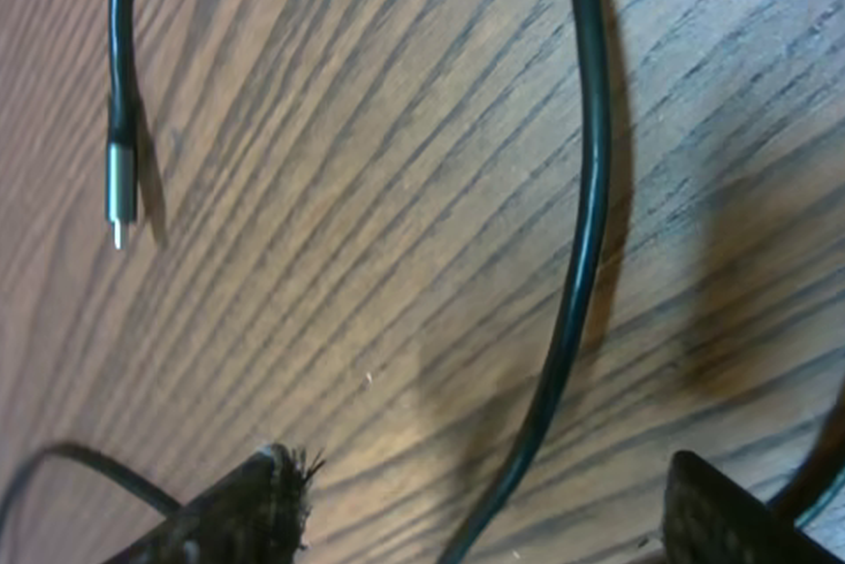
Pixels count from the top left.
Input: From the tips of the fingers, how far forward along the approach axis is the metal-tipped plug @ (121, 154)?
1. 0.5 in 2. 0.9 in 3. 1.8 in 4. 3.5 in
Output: 4. 3.5 in
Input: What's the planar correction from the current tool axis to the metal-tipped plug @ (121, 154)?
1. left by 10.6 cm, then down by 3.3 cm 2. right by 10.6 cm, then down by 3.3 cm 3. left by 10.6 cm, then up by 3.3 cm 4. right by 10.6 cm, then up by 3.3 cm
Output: 3. left by 10.6 cm, then up by 3.3 cm
